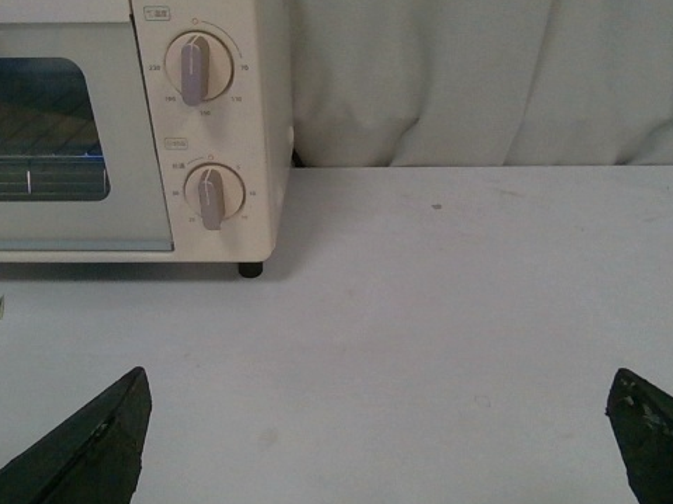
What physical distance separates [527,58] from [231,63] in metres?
0.30

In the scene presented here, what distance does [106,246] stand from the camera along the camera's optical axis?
0.36 meters

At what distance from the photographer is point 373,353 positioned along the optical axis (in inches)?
13.17

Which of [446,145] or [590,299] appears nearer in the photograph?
[590,299]

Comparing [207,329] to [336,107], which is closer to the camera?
[207,329]

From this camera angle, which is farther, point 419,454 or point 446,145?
point 446,145

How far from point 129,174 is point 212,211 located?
58 mm

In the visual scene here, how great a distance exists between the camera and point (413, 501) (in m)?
0.25

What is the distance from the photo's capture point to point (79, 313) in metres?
0.36

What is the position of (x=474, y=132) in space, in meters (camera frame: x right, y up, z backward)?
(0.131, 0.114, -0.538)

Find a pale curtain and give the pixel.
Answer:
[506,40]

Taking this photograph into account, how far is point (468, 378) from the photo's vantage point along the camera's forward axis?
0.32m

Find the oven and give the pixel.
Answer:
(72,110)

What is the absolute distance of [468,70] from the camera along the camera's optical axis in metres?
0.49

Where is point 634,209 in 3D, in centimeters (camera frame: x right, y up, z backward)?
(25.9, 3.7, -48.9)

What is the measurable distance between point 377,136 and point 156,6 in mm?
293

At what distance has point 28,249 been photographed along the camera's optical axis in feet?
1.18

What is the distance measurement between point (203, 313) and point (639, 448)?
1.000ft

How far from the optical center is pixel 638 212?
0.49 meters
